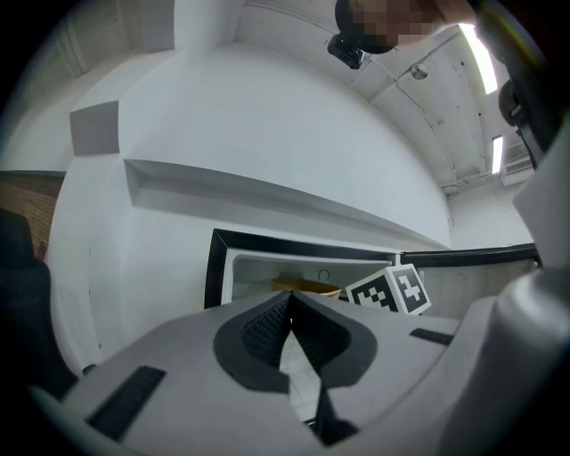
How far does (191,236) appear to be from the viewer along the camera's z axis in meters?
0.494

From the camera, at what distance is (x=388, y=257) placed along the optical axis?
0.933 feet

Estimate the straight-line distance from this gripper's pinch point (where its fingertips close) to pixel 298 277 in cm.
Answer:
31.7

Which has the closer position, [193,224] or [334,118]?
[193,224]

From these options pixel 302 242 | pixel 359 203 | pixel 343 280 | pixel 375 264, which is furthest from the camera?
pixel 359 203

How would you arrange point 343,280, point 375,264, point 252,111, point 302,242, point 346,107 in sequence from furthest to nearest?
1. point 346,107
2. point 252,111
3. point 343,280
4. point 375,264
5. point 302,242

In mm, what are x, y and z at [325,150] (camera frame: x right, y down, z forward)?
(200, -397, 624)

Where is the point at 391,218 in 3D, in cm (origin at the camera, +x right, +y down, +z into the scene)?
(71.8, -5.6, 78.6)

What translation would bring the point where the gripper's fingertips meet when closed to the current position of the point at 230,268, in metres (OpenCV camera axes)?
(-0.082, 0.001, 0.054)

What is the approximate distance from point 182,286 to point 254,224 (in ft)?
1.366

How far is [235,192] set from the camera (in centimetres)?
58.9

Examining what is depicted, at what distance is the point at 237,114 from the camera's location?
0.473 metres

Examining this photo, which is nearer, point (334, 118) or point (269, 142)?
point (269, 142)

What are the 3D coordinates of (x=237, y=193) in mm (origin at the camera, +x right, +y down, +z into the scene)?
(-228, -154, 592)

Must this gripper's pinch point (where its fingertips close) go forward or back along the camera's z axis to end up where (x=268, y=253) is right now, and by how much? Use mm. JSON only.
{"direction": "forward", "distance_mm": 72}

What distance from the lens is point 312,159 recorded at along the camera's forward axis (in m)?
0.580

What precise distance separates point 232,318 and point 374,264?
0.318 m

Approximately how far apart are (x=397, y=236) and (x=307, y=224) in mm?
1071

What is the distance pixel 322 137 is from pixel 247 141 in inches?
16.19

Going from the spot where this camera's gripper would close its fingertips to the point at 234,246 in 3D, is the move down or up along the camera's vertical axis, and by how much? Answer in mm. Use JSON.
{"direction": "up", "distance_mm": 28}

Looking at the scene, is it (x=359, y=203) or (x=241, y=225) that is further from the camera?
(x=359, y=203)

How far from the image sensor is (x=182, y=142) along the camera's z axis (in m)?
0.377

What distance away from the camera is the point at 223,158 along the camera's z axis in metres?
0.431

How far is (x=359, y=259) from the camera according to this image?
0.244 meters

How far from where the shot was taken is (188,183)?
505 mm

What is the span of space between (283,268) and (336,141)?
2.421ft

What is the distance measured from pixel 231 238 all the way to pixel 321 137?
2.387ft
